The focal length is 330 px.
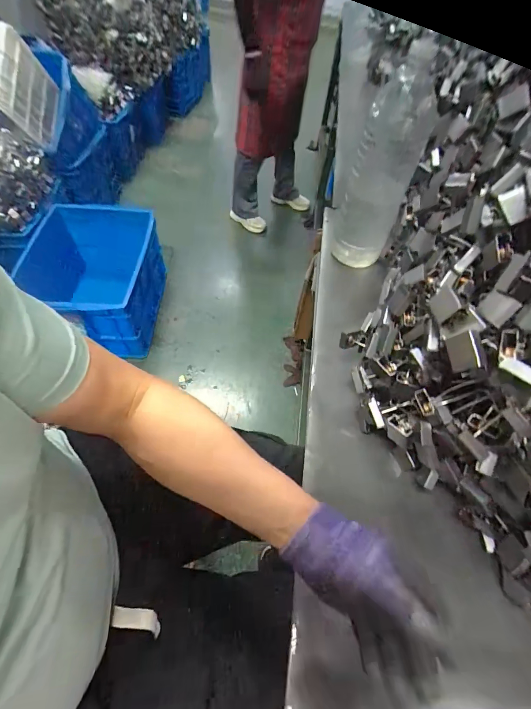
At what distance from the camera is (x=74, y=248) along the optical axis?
142.3 centimetres

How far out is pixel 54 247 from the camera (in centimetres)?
138.1

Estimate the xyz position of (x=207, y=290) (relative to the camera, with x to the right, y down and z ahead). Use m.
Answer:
(-0.284, -0.310, 1.616)

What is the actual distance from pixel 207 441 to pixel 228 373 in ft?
3.73

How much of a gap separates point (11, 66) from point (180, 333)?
3.791ft

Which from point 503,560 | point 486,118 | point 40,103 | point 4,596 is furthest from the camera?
point 40,103

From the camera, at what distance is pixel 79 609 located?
0.876ft

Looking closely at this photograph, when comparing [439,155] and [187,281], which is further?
[187,281]

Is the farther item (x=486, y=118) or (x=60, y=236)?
(x=60, y=236)

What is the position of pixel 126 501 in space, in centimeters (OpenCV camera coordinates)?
(-20.3, 21.4, 48.4)

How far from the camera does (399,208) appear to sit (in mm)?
563

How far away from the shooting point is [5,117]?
124.1 centimetres

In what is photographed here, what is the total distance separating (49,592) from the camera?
238 mm

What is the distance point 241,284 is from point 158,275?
0.39m

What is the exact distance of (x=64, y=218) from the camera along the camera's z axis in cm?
140.7

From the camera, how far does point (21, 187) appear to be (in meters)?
1.20

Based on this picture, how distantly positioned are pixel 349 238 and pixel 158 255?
1.02 meters

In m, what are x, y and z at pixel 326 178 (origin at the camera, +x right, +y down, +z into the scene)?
(0.305, -0.886, 1.669)

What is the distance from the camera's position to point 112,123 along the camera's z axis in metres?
1.75

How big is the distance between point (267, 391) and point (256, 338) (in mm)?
270

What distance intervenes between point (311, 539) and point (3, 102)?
1.75 meters

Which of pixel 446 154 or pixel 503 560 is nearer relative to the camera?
pixel 503 560

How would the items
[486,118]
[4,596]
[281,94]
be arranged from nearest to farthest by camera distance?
[4,596] → [486,118] → [281,94]
